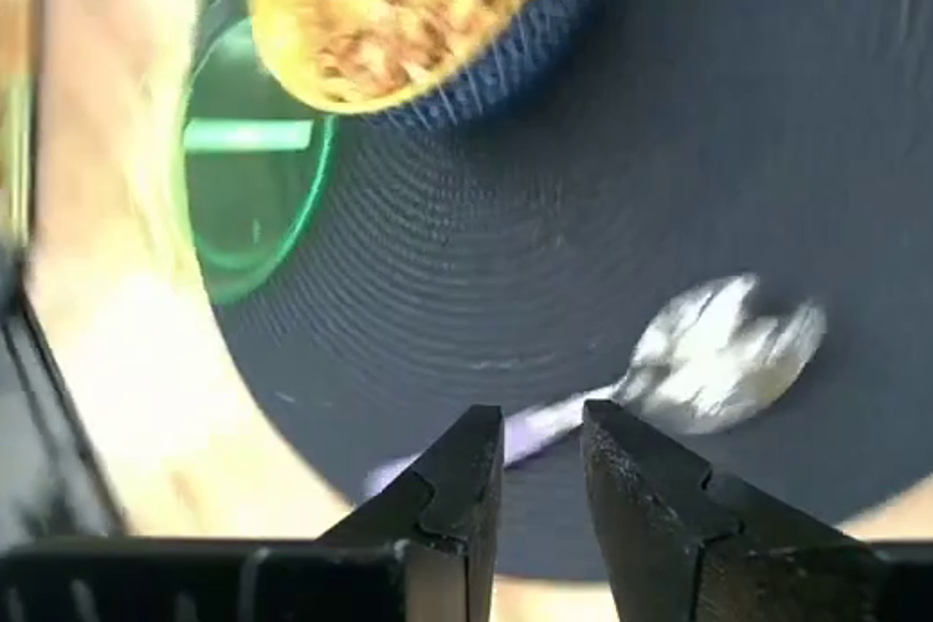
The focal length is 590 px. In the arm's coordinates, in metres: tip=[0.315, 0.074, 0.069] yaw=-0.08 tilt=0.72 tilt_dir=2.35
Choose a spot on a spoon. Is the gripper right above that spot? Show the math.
Spoon: pixel (719, 359)
Spot straight below the gripper: (668, 398)
Gap right in the picture ~ 0.014 m
Gap up in the picture ~ 0.011 m
Picture right, in the arm's axes = (cos(yaw), sin(yaw)) = (cos(-0.08), sin(-0.08)) = (0.997, -0.080)
Picture up, in the arm's axes = (-sin(yaw), cos(yaw)) = (0.080, 0.997)
Move = gap right * picture right + gap up * picture up = 0.014 * (0.997, -0.080) + 0.011 * (0.080, 0.997) = (0.015, 0.010) m
Target = tip + move = (0.315, 0.074) + (0.015, 0.010) = (0.330, 0.084) m
Distance to move = sqrt(0.015**2 + 0.010**2) = 0.018 m
Lined up (within 0.02 m)? 0.018 < 0.02, so yes
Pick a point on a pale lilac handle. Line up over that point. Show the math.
Pale lilac handle: pixel (543, 422)
Spot straight below the gripper: (668, 398)
Gap right in the picture ~ -0.041 m
Gap up in the picture ~ -0.009 m
Picture right, in the arm's axes = (cos(yaw), sin(yaw)) = (cos(-0.08), sin(-0.08)) = (0.997, -0.080)
Picture up, in the arm's axes = (-sin(yaw), cos(yaw)) = (0.080, 0.997)
Move = gap right * picture right + gap up * picture up = -0.041 * (0.997, -0.080) + (-0.009) * (0.080, 0.997) = (-0.042, -0.006) m
Target = tip + move = (0.315, 0.074) + (-0.042, -0.006) = (0.273, 0.068) m
Distance to move = sqrt((-0.042)**2 + (-0.006)**2) = 0.042 m
Already lined up (within 0.02 m)? 0.042 >= 0.02, so no
